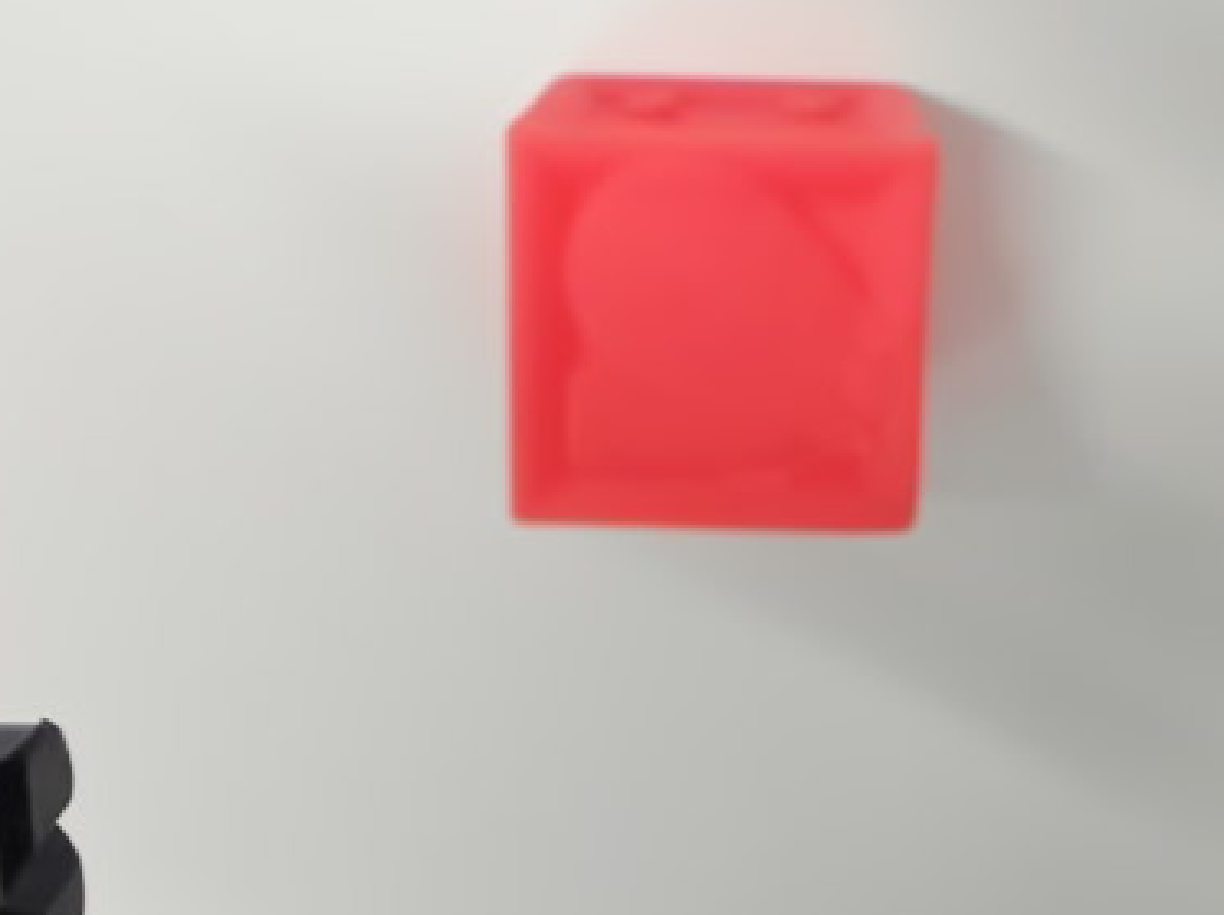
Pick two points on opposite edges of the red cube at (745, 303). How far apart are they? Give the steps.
Physical span ~ 5.2 cm
Edge pixels: (514, 296), (928, 309)
Apparent span = sqrt((928 - 514)**2 + (309 - 296)**2) = 414 px
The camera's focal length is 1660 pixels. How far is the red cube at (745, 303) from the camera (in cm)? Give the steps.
Distance = focal length * physical span / apparent span = 1660 * 5.2 / 414 = 20.9 cm
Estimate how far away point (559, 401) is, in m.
0.214
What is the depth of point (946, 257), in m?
0.263
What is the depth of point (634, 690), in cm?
28.5
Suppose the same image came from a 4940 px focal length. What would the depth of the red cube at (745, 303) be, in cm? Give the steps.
Distance = focal length * physical span / apparent span = 4940 * 5.2 / 414 = 62.0 cm
